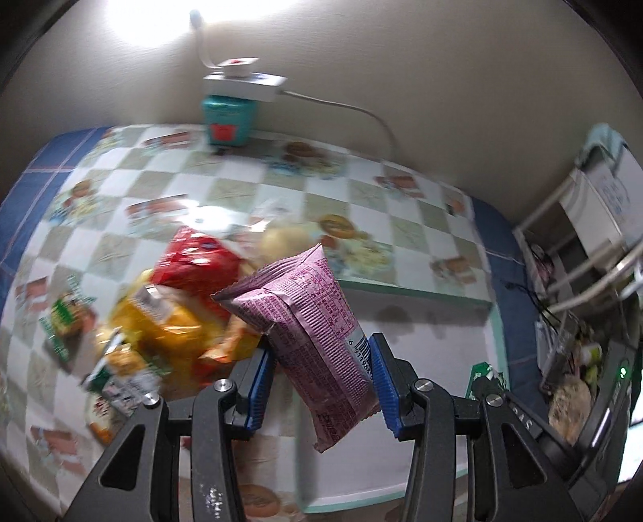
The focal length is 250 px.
the crinkly pink foil snack packet at (312, 321) camera range: 0.11m
the crinkly pink foil snack packet at (312, 321) / the spot at pixel (318, 112) distance: 0.41m
the spot at pixel (399, 223) z-depth: 0.37m
the spot at pixel (393, 305) camera depth: 0.29m
measured depth of the spot at pixel (191, 125): 0.36m
camera depth of the spot at pixel (204, 226): 0.28m
depth reading for the spot at pixel (318, 112): 0.37m
